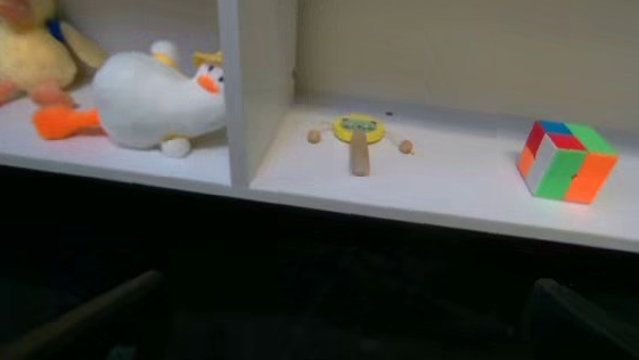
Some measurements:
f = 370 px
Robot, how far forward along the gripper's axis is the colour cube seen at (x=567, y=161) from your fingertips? 19.0 centimeters.
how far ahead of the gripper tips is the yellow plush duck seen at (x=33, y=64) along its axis Something like 27.8 centimeters.
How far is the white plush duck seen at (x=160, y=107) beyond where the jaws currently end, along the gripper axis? 19.7 centimeters or so.
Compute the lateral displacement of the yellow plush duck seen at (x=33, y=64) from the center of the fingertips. Roughly 30.6 centimeters to the left.
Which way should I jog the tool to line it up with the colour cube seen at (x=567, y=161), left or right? From what I can see, right.
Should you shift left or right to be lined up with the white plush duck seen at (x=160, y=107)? Left, judging by the image.
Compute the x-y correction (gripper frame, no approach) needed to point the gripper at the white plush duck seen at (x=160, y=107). It's 14.9 centimeters to the left and 2.2 centimeters down in the gripper's frame.
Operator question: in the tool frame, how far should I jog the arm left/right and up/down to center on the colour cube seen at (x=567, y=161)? Aligning the claw with the colour cube seen at (x=567, y=161) in the gripper's frame takes 16.9 centimeters to the right and 6.1 centimeters down.
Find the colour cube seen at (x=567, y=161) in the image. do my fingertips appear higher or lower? In the image, the fingertips appear lower than the colour cube seen at (x=567, y=161).
